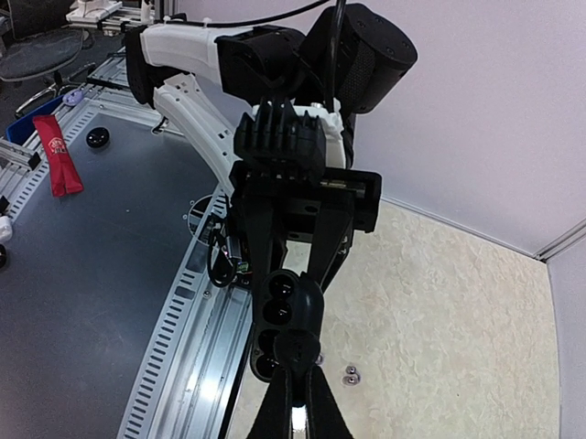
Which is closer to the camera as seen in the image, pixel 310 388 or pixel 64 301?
pixel 310 388

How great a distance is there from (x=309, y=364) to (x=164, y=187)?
0.492m

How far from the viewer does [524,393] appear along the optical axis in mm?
442

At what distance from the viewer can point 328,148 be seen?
185 mm

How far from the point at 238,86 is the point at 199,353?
1.111 ft

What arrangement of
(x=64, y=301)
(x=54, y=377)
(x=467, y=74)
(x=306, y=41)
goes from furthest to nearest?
1. (x=467, y=74)
2. (x=64, y=301)
3. (x=54, y=377)
4. (x=306, y=41)

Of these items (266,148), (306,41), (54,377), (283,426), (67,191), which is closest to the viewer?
(283,426)

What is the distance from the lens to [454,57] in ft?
1.270

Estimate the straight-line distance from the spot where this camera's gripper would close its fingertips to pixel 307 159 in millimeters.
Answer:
84

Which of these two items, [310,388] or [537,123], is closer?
[310,388]

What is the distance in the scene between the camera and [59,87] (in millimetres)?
1446

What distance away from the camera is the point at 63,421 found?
0.280 metres

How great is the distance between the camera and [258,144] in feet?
0.391

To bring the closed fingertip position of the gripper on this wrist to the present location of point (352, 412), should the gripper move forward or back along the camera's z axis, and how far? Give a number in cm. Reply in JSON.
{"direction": "back", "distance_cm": 2.9}

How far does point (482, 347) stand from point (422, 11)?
0.579 metres

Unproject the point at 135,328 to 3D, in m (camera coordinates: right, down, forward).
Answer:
(-0.223, 0.155, 0.381)

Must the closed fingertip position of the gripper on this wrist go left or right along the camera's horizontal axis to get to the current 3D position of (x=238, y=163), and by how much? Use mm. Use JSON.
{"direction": "left", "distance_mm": 39}

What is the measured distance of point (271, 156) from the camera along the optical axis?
0.418 ft

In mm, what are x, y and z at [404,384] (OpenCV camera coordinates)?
(172, 261, 422)

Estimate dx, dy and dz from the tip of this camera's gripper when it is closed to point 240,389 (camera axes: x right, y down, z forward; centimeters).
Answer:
(-7.4, 17.7, 28.0)

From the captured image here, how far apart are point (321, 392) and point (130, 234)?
0.462 meters

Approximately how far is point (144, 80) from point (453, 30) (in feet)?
1.465

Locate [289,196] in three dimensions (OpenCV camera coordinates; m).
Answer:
(-0.003, -0.013, 0.190)

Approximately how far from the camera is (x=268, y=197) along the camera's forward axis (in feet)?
0.630

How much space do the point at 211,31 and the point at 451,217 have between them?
24.91 inches

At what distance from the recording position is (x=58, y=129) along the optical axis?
0.506 metres

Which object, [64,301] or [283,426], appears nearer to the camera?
[283,426]
